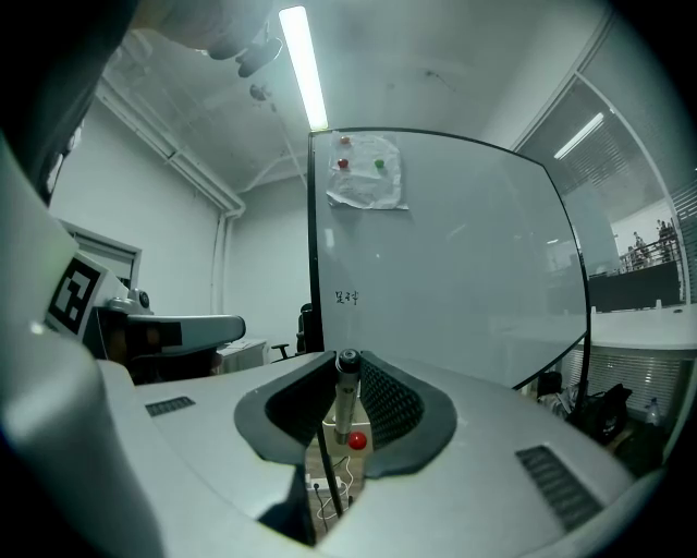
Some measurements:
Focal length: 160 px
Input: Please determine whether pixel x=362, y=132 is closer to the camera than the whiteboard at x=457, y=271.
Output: Nope
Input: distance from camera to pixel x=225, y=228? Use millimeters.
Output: Roughly 2353 mm
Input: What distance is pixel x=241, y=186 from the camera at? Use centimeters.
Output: Roughly 225.8 cm
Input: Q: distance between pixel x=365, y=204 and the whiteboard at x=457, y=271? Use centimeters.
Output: Roughly 28.4 cm
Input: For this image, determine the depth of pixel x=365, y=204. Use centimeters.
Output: Roughly 38.5 cm
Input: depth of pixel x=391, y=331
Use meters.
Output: Roughly 0.341 m
